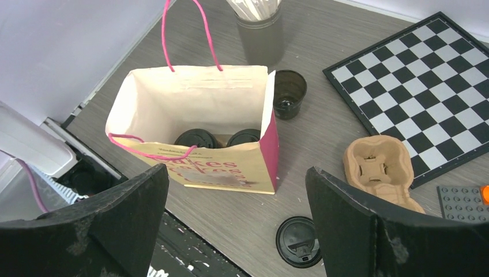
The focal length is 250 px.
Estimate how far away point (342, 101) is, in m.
0.575
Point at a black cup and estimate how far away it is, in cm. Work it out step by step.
Position in the image: (290, 85)
Opposite edges: (288, 119), (291, 70)
Size in the image = √((291 - 288)² + (119 - 70)²) = 49 px
Physical size ≈ 10.6 cm
Distance = focal length × physical size / size in the image = 250 × 10.6 / 49 = 54.1 cm
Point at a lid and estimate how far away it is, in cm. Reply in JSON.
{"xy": [296, 240], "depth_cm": 47.8}
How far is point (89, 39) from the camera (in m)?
0.718
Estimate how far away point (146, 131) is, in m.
0.410
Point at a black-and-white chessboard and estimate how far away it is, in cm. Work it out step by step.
Position in the image: (412, 85)
Opposite edges: (393, 35), (458, 165)
Size in the image = √((458 - 393)² + (165 - 35)²) = 145 px
Physical size ≈ 32.4 cm
Distance = focal length × physical size / size in the image = 250 × 32.4 / 145 = 55.9 cm
